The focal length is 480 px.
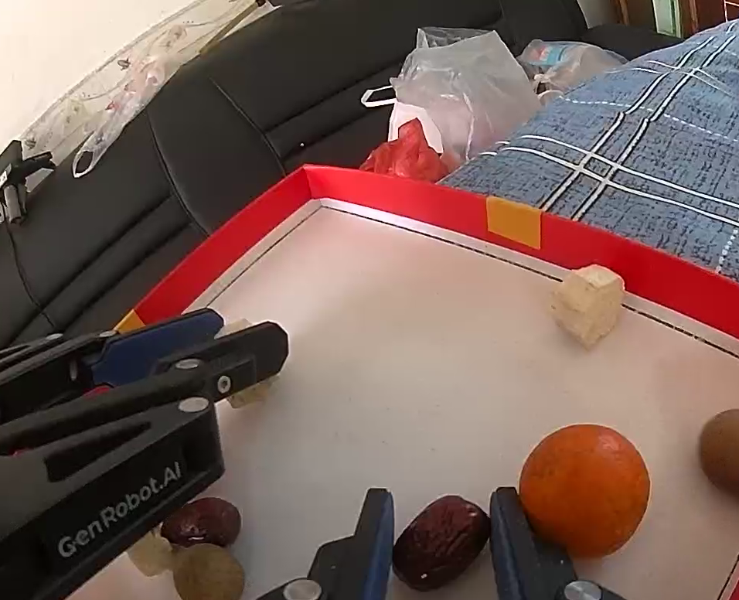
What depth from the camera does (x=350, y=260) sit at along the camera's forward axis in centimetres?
22.6

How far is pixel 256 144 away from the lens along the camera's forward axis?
901 millimetres

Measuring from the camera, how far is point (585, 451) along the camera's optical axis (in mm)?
93

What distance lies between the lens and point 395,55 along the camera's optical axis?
3.041 ft

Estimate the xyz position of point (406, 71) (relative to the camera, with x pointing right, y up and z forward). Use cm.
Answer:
(4.3, 33.8, 64.3)

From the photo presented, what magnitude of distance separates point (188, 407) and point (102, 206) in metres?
0.942

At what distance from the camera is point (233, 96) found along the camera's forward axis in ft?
2.868

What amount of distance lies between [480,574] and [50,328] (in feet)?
3.485

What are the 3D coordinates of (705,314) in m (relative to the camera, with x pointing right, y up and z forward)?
(0.107, 0.000, 0.127)

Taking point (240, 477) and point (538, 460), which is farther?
point (240, 477)

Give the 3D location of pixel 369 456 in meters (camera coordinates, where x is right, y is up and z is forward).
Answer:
(-0.001, -0.050, 0.147)

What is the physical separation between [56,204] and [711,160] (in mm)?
1059

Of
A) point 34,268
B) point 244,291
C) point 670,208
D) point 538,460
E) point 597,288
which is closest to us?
point 538,460

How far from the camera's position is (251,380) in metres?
0.144

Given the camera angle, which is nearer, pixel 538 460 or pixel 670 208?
pixel 538 460

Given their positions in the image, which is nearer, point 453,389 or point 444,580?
point 444,580

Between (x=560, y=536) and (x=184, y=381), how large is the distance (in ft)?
0.315

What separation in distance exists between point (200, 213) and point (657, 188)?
851 mm

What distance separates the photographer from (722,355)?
0.124m

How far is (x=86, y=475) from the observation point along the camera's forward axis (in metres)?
0.069

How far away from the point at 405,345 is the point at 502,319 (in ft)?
0.121

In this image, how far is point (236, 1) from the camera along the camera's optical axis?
96.5 centimetres

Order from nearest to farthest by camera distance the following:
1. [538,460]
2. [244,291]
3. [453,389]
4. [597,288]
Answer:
1. [538,460]
2. [597,288]
3. [453,389]
4. [244,291]
